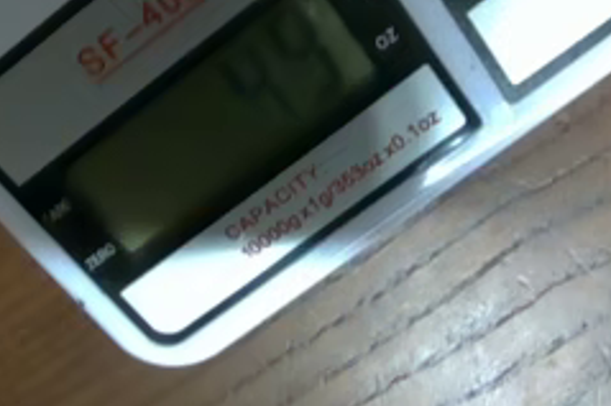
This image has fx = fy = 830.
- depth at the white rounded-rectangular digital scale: 129 millimeters
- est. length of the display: 51 millimeters
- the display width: 21 millimeters
